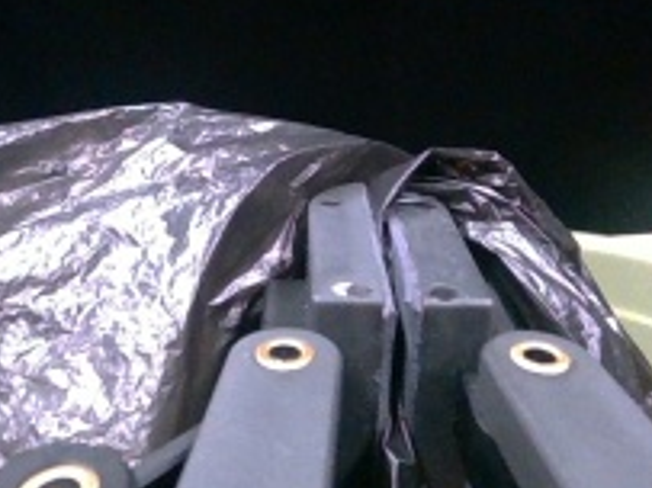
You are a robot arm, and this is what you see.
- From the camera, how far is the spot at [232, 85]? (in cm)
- 119.5 cm
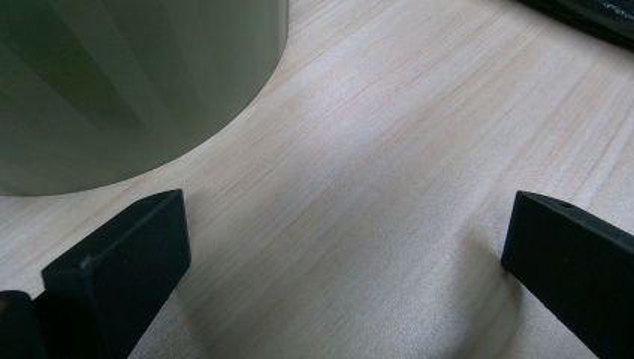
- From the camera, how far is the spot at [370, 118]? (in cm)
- 12.1 cm
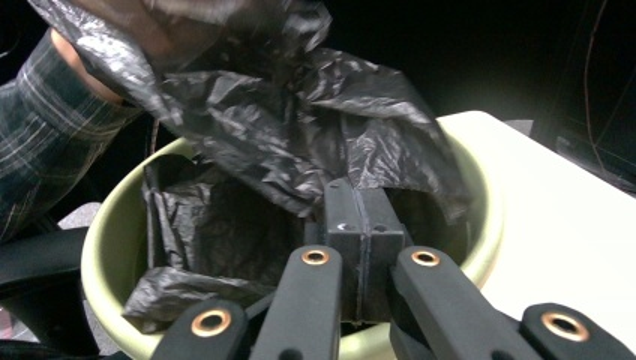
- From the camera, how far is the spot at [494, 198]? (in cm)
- 15.2 cm
